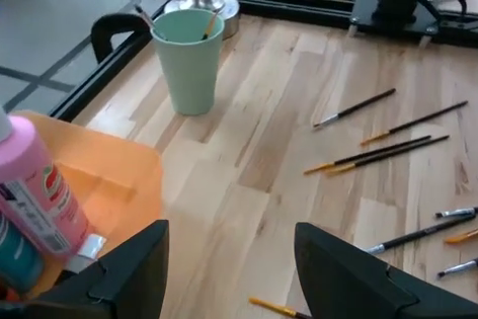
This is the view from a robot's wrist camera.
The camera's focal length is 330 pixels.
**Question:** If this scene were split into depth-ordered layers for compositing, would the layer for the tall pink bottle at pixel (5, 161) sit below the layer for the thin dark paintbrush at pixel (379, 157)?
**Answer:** no

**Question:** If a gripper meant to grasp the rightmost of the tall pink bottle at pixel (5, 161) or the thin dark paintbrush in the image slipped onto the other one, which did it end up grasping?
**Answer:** the tall pink bottle

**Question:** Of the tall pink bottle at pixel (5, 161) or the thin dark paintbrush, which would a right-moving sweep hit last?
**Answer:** the thin dark paintbrush

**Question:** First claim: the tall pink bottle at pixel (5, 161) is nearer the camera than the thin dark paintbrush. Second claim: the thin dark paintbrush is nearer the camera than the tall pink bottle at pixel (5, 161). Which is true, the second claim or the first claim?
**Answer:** the first claim

